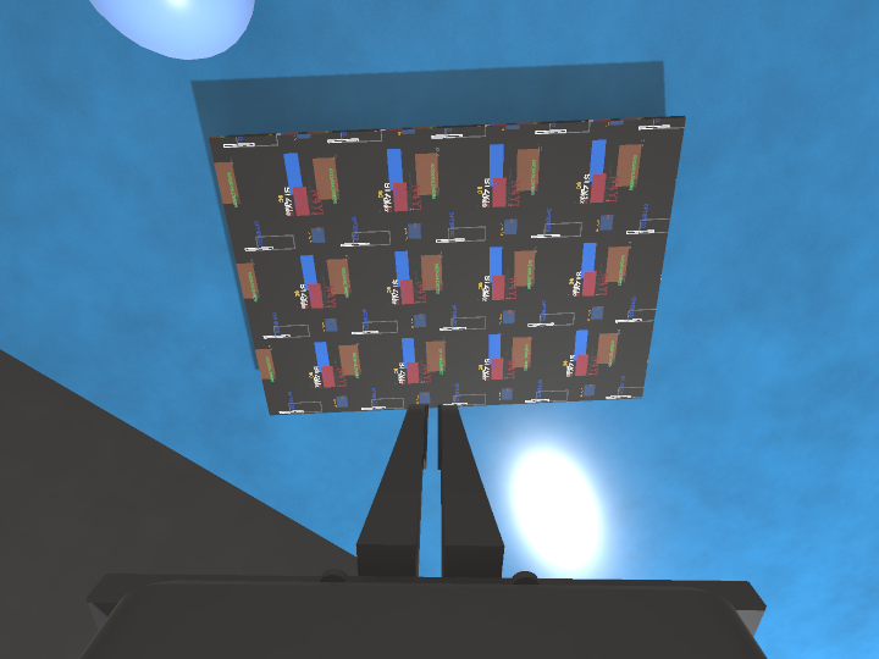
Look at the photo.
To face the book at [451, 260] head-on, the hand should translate 9 mm to the right and 29 mm up.
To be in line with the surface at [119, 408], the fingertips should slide 211 mm to the left.
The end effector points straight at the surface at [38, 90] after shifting 201 mm to the left and 112 mm up.
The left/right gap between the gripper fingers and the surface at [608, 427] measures 121 mm to the right.
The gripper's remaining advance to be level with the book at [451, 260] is 105 mm.
